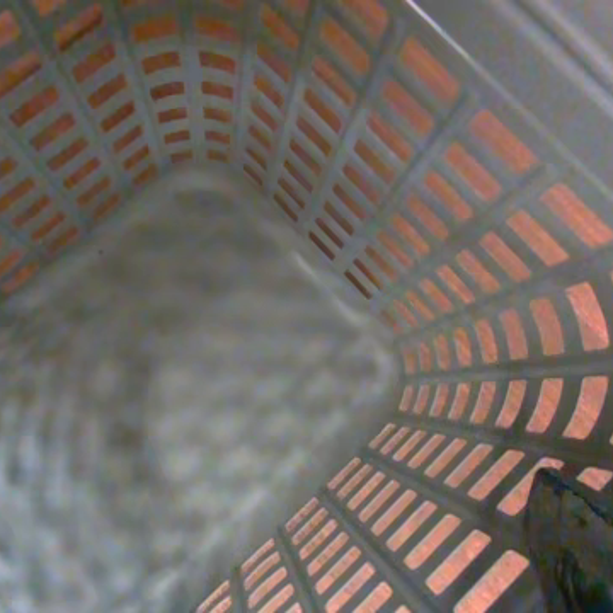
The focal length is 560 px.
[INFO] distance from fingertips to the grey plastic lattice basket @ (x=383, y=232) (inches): 9
